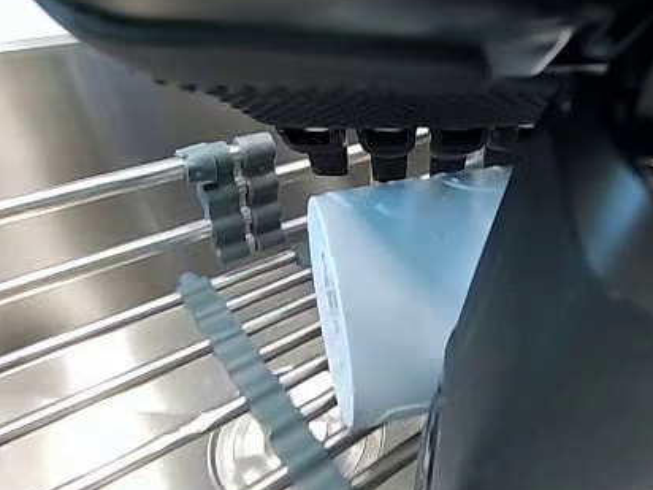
Prompt: Pixel (94, 40) or pixel (213, 183), farther from camera? Tell me briefly.
Response: It would be pixel (213, 183).

Prompt: Please identify which of pixel (446, 449) and pixel (591, 452) is nearest the camera. Tell me briefly.
Response: Pixel (591, 452) is nearer.

Prompt: Find the distance between pixel (145, 15) and the camera. Round it. Tell me briefly.
Response: That's 5 centimetres.

Prompt: So how far is pixel (591, 452) from pixel (213, 183)? Round it. Tell me briefly.
Response: Roughly 18 centimetres.

Prompt: Tell me the distance between the camera and pixel (389, 59). Round it. Tell me briefly.
Response: Depth: 5 centimetres.

